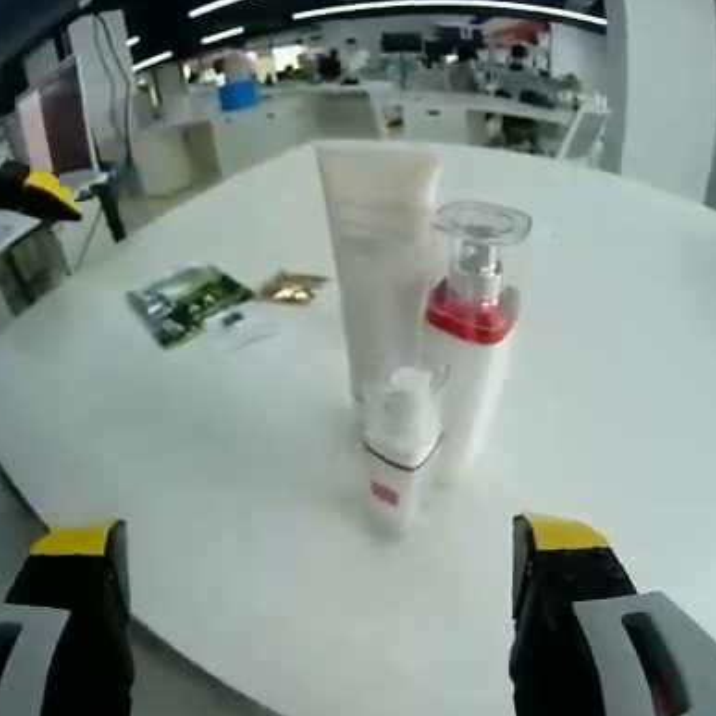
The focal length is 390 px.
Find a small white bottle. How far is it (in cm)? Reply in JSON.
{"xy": [402, 409], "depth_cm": 14.6}
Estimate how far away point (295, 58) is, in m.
4.195
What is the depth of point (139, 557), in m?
0.211
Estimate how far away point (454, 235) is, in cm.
14.2
